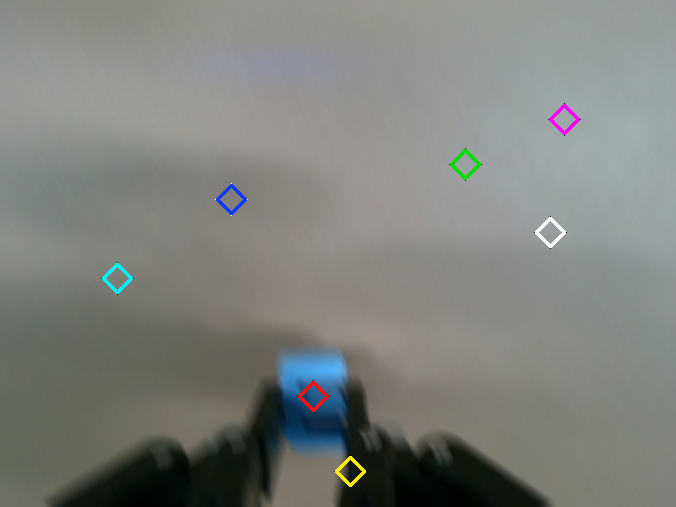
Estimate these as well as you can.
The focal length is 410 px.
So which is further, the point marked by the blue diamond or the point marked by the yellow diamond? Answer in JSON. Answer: {"value": "point marked by the blue diamond"}
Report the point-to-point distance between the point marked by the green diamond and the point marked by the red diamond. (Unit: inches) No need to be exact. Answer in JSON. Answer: {"value_in": 4}
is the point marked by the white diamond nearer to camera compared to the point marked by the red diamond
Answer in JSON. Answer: {"value": false}
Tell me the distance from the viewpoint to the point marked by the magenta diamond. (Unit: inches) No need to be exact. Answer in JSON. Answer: {"value_in": 6}
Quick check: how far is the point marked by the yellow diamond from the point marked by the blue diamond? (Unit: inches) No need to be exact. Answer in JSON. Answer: {"value_in": 5}
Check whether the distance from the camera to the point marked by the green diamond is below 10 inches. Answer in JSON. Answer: {"value": true}
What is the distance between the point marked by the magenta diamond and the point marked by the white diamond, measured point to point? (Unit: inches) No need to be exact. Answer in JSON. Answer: {"value_in": 2}
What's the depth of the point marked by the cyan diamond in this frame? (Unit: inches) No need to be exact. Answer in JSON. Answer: {"value_in": 7}
